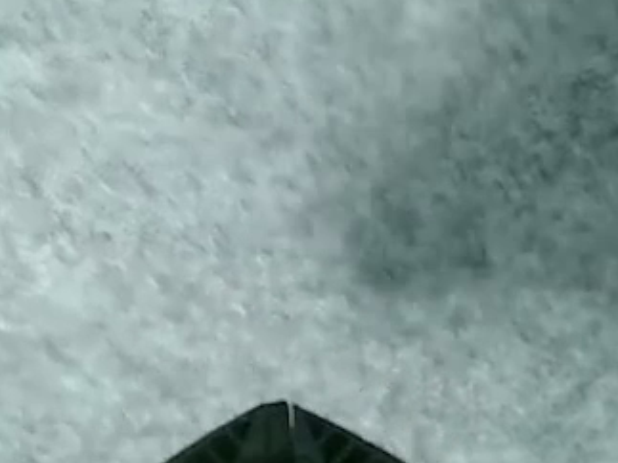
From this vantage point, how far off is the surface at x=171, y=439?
6.4 inches
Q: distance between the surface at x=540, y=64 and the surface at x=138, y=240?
2.9 inches
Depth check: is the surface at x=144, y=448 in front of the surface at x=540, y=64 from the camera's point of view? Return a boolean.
false
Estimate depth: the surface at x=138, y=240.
5.9 inches
